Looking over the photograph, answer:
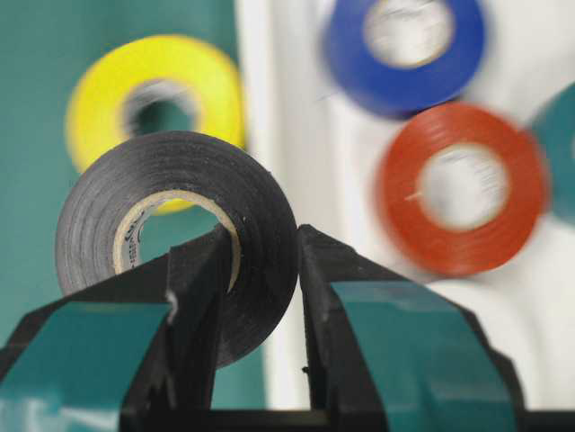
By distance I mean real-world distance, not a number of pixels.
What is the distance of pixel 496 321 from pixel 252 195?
0.458 feet

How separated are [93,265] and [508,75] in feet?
0.72

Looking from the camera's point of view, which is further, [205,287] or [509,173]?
[509,173]

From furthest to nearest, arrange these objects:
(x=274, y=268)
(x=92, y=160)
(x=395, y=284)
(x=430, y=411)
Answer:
(x=92, y=160), (x=274, y=268), (x=395, y=284), (x=430, y=411)

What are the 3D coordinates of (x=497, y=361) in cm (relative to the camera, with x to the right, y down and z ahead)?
(2.9, 1.8, 7.9)

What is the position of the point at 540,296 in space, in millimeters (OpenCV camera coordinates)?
(117, 33, 266)

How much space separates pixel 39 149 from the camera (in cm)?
26.8

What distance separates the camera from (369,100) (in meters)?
0.26

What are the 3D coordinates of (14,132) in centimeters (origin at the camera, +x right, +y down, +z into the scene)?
(-12.3, -4.2, 26.8)

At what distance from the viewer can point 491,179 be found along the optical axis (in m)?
0.26

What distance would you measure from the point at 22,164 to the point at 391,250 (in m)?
0.17

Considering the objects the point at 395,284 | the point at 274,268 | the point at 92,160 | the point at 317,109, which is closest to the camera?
the point at 395,284

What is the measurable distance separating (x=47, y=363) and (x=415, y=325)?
5.1cm

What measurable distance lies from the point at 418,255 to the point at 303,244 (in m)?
0.12

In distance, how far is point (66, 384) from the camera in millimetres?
77

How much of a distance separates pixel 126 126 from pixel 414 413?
20.8 cm

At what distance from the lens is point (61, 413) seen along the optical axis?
0.254 feet

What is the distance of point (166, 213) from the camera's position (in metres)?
0.27

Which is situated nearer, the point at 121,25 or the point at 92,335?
the point at 92,335

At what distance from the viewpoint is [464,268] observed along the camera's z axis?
0.24 metres

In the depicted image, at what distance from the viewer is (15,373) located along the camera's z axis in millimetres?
77

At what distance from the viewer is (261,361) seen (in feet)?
0.84

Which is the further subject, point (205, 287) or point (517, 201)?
point (517, 201)
